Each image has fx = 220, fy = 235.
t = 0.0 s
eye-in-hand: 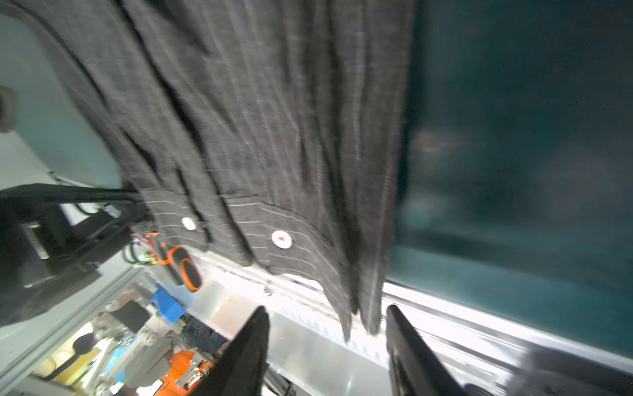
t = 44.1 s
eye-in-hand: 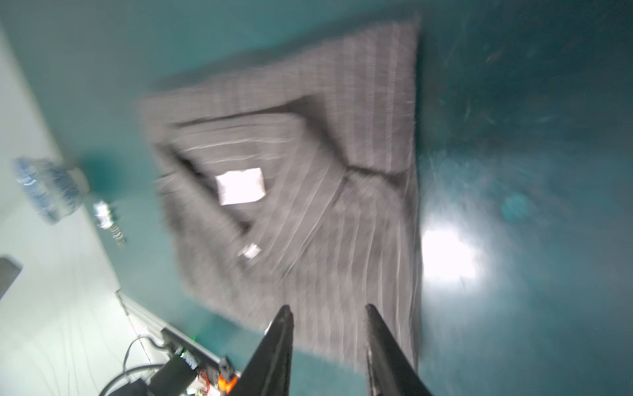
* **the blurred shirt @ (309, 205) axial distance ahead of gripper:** 0.079 metres.
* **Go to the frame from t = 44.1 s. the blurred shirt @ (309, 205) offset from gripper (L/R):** 0.008 metres to the left.
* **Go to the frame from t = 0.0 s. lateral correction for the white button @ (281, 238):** Left.
